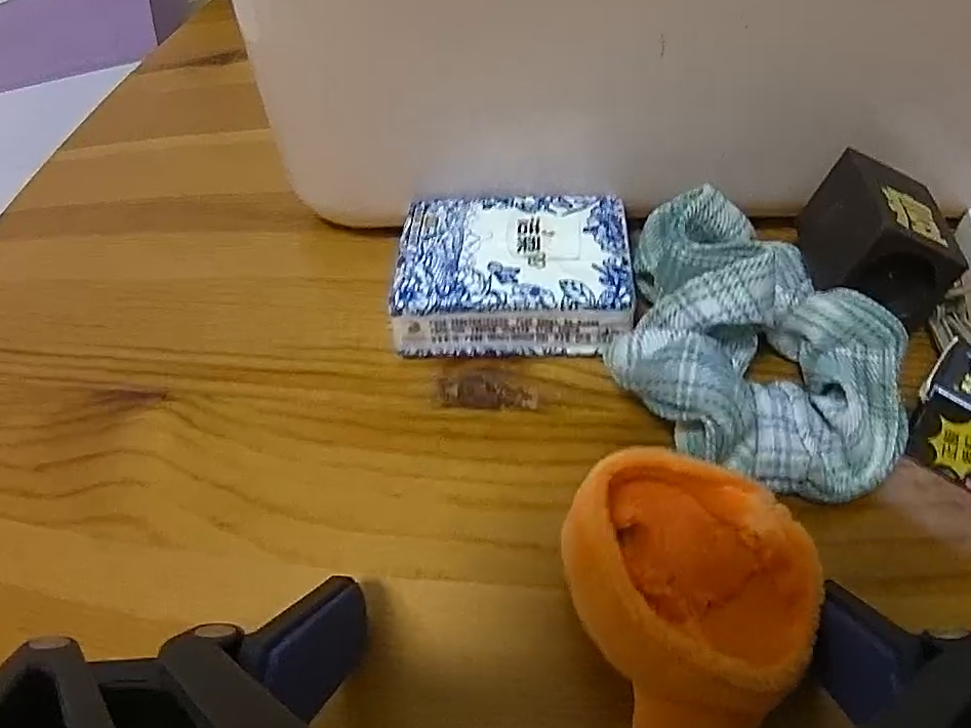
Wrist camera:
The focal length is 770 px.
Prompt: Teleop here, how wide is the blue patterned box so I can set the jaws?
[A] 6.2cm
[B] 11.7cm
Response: [A]

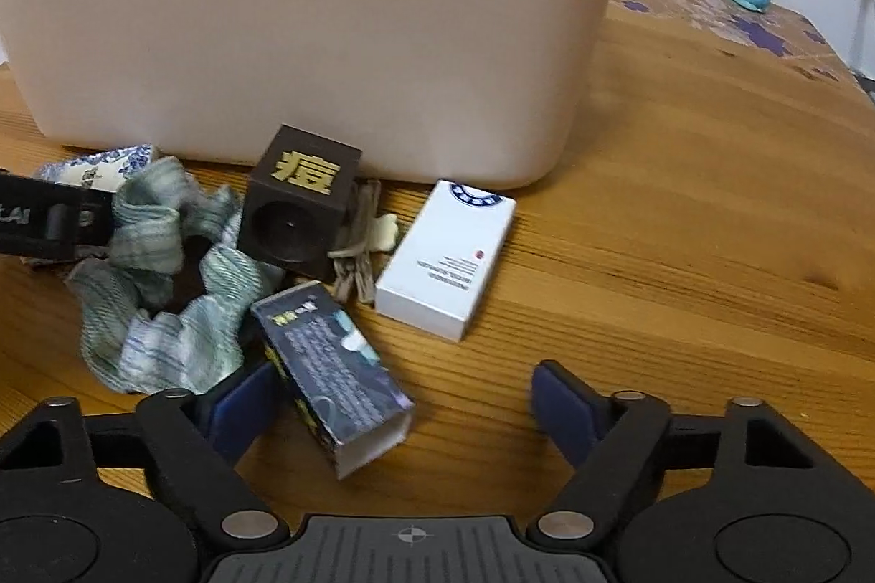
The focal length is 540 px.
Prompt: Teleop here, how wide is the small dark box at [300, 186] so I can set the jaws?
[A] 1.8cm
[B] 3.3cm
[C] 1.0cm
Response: [B]

